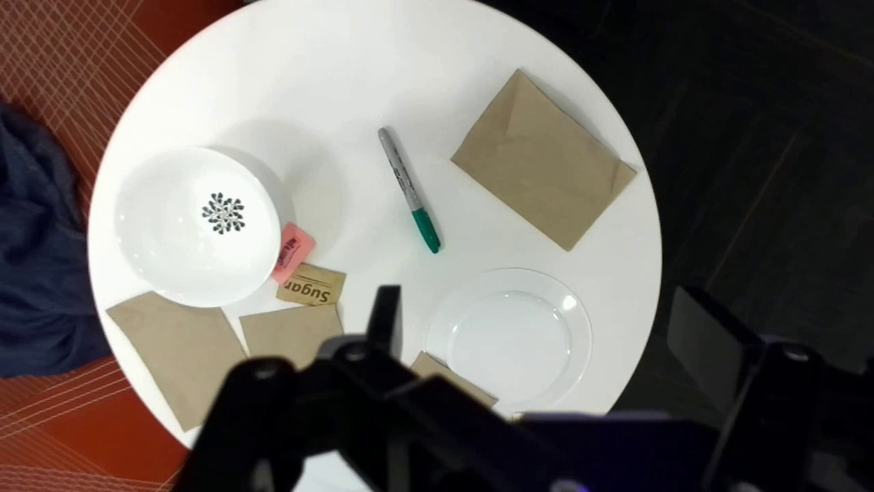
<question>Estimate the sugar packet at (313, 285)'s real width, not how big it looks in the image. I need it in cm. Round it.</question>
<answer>Approximately 6 cm.</answer>
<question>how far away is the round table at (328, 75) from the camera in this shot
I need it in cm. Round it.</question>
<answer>Somewhere near 48 cm.</answer>
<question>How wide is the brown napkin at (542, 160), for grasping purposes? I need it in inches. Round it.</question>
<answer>It measures about 4 in.</answer>
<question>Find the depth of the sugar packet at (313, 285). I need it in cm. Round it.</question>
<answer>Maybe 53 cm.</answer>
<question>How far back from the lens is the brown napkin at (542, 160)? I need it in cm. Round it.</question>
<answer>The brown napkin at (542, 160) sits about 50 cm away.</answer>
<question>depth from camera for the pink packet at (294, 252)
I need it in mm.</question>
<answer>Approximately 520 mm.</answer>
